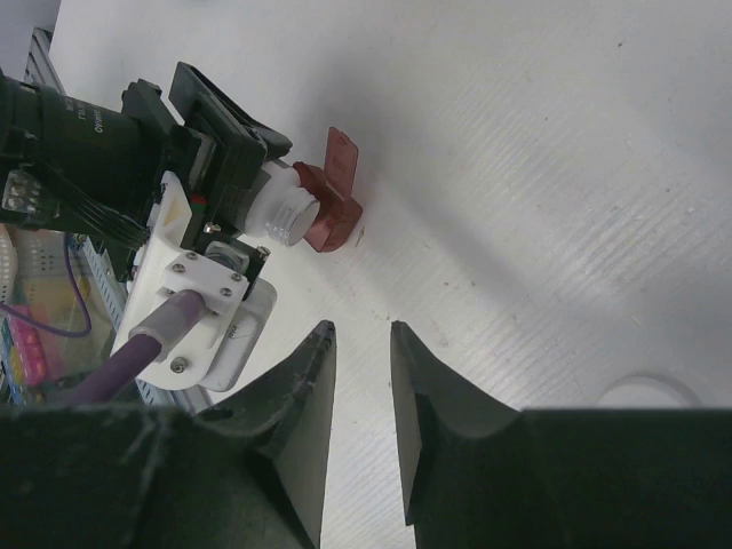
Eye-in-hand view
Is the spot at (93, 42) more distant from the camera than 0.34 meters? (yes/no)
yes

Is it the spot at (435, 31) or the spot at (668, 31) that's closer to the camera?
the spot at (668, 31)

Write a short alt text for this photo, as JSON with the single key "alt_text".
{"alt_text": "A wrist-camera view of dark gripper fingers above a pale surface, with another robotic gripper at the left near a reddish-brown object."}

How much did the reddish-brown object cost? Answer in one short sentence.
The photo can't tell me what it cost.

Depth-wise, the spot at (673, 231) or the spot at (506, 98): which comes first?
the spot at (673, 231)

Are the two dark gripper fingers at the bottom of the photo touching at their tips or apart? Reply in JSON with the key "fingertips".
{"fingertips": "apart"}

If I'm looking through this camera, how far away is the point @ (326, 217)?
0.289 meters

